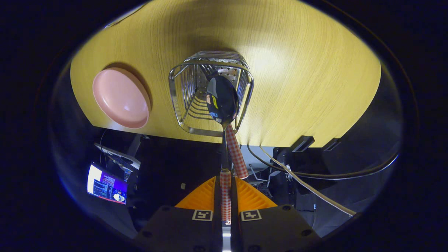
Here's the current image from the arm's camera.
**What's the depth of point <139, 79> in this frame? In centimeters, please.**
I'd say 19.5 cm.

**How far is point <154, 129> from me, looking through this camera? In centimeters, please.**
32.2 cm from the camera.

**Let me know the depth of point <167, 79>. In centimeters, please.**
Roughly 20.0 cm.

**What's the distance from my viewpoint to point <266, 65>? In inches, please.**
Somewhere near 6.5 in.

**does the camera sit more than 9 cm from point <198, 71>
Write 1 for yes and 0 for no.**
1

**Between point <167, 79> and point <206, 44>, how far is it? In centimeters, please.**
Approximately 10.9 cm.

